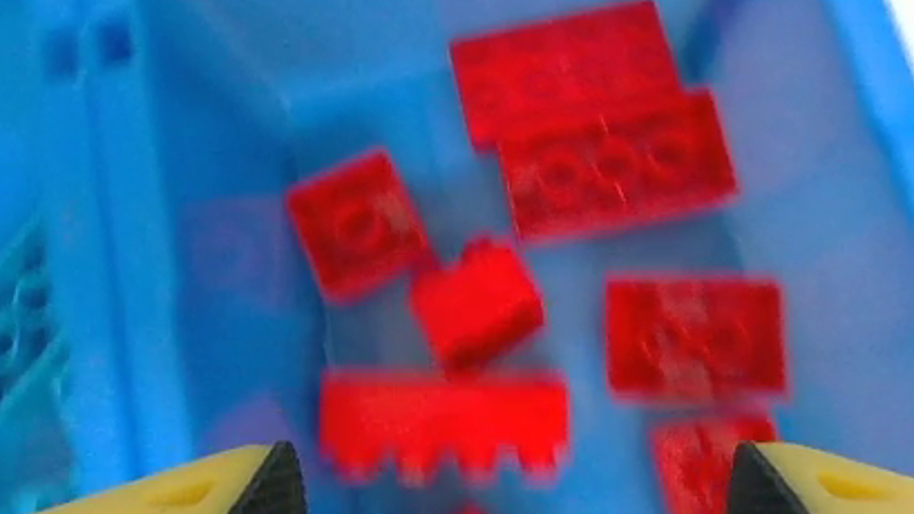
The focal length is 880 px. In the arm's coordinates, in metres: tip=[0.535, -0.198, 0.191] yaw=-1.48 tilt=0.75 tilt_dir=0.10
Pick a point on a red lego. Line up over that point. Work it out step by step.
Red lego: at (579, 63)
Where the gripper would land: (520, 460)
Gap right in the picture: about 0.020 m
Gap up in the picture: about 0.110 m
Picture right, in the arm's axes = (cos(yaw), sin(yaw)) = (cos(-1.48), sin(-1.48)) = (0.091, -0.996)
Picture up, in the arm's axes = (-sin(yaw), cos(yaw)) = (0.996, 0.091)
Move = gap right * picture right + gap up * picture up = 0.020 * (0.091, -0.996) + 0.110 * (0.996, 0.091) = (0.111, -0.010) m
Target = tip + move = (0.535, -0.198) + (0.111, -0.010) = (0.646, -0.208) m
Distance to move = sqrt(0.111^2 + (-0.010)^2) = 0.111 m
Already lined up (within 0.02 m)? 0.111 >= 0.02, so no
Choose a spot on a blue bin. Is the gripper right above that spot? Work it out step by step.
Blue bin: at (253, 16)
Where the gripper would land: (520, 460)
Gap right in the picture: about -0.064 m
Gap up in the picture: about 0.106 m
Picture right, in the arm's axes = (cos(yaw), sin(yaw)) = (cos(-1.48), sin(-1.48)) = (0.091, -0.996)
Picture up, in the arm's axes = (-sin(yaw), cos(yaw)) = (0.996, 0.091)
Move = gap right * picture right + gap up * picture up = -0.064 * (0.091, -0.996) + 0.106 * (0.996, 0.091) = (0.100, 0.073) m
Target = tip + move = (0.535, -0.198) + (0.100, 0.073) = (0.635, -0.125) m
Distance to move = sqrt(0.100^2 + 0.073^2) = 0.124 m
Lined up (within 0.02 m)? 0.124 >= 0.02, so no
